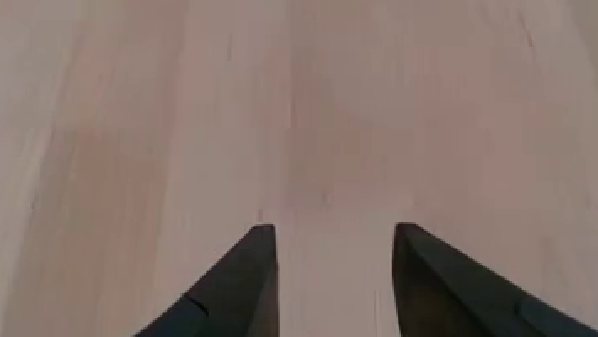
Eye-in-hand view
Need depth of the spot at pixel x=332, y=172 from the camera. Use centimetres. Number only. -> 21.5
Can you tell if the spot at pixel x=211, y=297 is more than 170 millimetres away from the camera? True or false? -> false
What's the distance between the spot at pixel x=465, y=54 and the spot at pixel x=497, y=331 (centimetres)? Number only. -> 20.7
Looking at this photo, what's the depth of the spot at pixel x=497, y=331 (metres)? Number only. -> 0.068
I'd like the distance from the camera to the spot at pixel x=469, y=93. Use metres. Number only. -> 0.243
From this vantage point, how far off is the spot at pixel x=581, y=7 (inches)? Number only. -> 11.0
